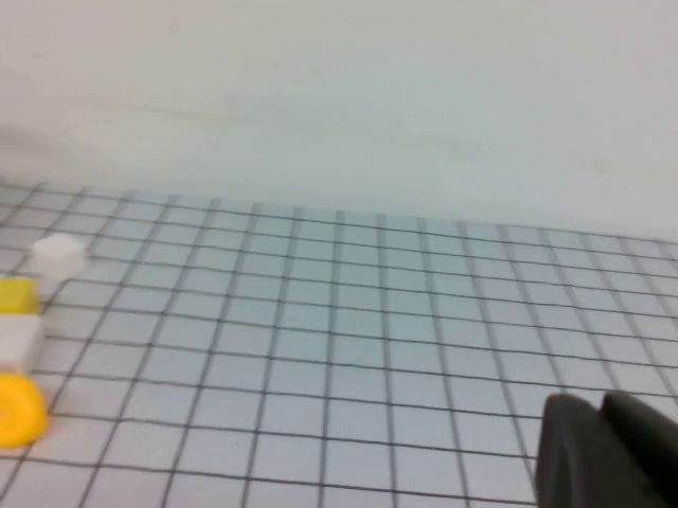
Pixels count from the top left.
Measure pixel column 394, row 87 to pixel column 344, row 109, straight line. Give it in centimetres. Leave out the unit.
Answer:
6.0
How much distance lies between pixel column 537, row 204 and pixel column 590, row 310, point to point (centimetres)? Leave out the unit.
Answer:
16.8
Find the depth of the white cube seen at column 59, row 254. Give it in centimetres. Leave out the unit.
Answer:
58.9
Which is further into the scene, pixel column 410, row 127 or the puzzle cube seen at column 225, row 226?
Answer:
can't see any puzzle cube
